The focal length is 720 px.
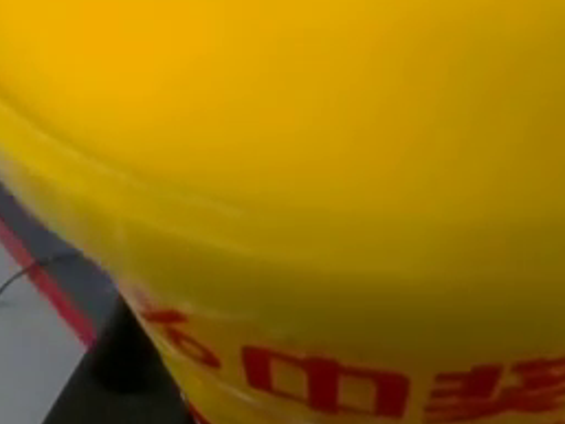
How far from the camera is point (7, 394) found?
1.322 metres

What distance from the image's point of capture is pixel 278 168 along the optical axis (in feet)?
0.144

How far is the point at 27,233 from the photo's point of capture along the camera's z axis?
1.470 m

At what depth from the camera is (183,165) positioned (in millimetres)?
44

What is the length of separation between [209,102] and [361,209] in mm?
12

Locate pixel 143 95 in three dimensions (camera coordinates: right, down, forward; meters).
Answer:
(-0.009, -0.007, 0.046)

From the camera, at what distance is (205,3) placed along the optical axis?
5.0 centimetres

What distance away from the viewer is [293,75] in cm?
4.7

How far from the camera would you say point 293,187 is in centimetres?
4.4

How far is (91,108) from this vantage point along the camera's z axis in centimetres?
4.6

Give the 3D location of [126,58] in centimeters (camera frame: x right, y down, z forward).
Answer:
(-1.0, -1.0, 4.8)

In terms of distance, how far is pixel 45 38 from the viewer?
49mm

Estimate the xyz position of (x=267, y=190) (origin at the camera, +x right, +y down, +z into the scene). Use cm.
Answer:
(-0.1, -0.1, 4.4)
